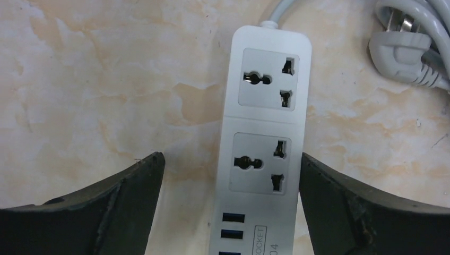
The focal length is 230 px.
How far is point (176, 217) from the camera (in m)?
0.155
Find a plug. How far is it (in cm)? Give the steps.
Pixel: (397, 48)
Opposite edges: (401, 81), (410, 31)
Apparent size = √((410 − 401)² + (81 − 31)²) = 51 px
True size ≈ 3.5 cm
Distance = focal length × true size / apparent size = 230 × 3.5 / 51 = 15.8 cm
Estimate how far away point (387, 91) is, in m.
0.175
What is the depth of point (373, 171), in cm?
17.0
